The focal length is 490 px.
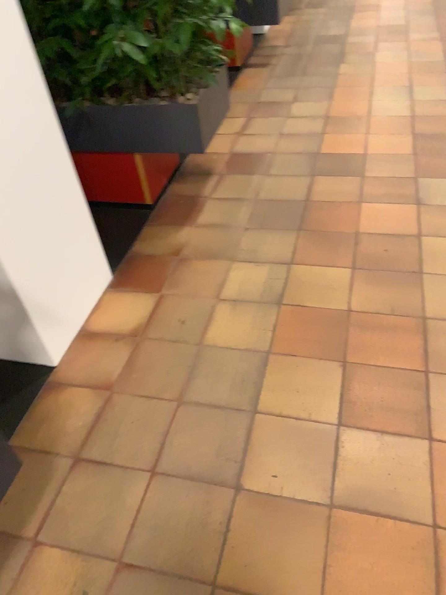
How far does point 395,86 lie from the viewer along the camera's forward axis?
3398 millimetres

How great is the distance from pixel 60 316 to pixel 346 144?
191 cm

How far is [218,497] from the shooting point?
1.35 m

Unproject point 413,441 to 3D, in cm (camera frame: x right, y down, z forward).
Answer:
(54, 43, 140)

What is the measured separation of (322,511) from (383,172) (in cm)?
182

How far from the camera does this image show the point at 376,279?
1944 millimetres

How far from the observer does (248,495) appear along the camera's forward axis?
4.41 feet

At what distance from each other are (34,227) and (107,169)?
3.19ft

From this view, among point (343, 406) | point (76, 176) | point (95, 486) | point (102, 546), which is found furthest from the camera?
point (76, 176)

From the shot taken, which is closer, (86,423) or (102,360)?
(86,423)

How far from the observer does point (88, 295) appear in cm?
193

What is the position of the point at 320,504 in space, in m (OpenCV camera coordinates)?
(0.26, 0.56, 1.30)

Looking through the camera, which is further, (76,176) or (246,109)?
(246,109)

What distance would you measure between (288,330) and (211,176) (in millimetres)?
1223

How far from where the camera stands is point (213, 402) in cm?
159

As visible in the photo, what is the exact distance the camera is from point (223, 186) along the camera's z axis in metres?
2.61

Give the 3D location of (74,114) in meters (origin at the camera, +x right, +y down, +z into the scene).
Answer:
(-0.64, -0.77, 2.14)

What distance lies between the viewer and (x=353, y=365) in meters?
1.64

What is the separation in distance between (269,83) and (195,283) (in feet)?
7.56

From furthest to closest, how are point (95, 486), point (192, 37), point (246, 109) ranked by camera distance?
point (246, 109), point (192, 37), point (95, 486)

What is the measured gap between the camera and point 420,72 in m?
3.55

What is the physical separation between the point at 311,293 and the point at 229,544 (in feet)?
3.21
